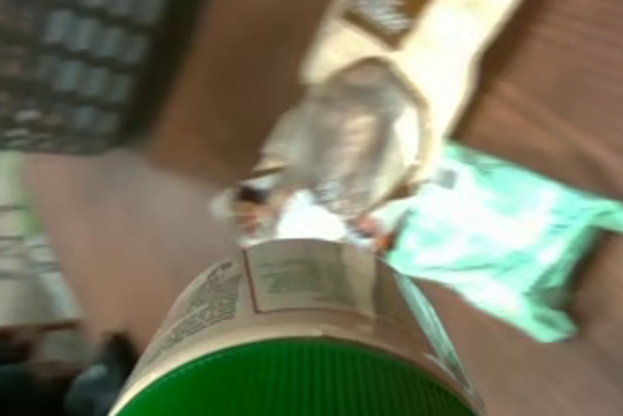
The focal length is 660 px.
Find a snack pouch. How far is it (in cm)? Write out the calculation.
Pixel: (499, 231)
Edge pixels: (479, 306), (542, 178)
Size in the image = sqrt((542 - 479)^2 + (306 - 178)^2) = 143 px
Physical size ≈ 6.7 cm
Distance from the camera = focal length * physical size / size in the image = 660 * 6.7 / 143 = 30.9 cm
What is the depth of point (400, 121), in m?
0.376
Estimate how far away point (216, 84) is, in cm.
55.2
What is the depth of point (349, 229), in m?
0.380
